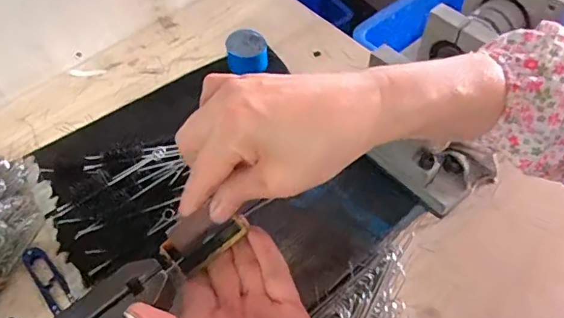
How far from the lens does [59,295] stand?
0.444m

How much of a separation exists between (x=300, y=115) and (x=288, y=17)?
1.491 ft

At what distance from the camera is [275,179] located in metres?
0.264

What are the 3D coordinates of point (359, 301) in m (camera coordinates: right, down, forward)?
(0.067, 0.125, 0.422)

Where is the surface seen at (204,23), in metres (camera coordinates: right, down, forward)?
(-0.110, -0.192, 0.673)

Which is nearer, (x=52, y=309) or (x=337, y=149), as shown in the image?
(x=337, y=149)

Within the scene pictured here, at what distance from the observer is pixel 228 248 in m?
0.312

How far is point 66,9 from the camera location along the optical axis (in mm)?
552

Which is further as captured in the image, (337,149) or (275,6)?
(275,6)

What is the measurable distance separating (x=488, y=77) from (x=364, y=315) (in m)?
0.236

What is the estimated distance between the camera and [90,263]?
44.7cm

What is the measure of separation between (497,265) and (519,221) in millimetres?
55

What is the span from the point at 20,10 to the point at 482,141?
1.612ft

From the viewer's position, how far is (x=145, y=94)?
593mm

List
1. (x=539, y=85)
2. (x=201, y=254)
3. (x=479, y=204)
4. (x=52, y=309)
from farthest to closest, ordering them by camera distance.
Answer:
1. (x=479, y=204)
2. (x=52, y=309)
3. (x=201, y=254)
4. (x=539, y=85)

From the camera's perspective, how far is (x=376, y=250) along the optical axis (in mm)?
445

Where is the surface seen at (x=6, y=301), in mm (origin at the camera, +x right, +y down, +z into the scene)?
(-259, 134, 440)

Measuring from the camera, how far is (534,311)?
0.441 metres

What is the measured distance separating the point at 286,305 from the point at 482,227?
28.0 cm

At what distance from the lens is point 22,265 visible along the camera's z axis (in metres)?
0.455

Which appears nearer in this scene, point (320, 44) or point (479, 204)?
point (479, 204)

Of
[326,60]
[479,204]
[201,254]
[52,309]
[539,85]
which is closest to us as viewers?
[539,85]

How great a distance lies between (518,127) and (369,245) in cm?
19.3
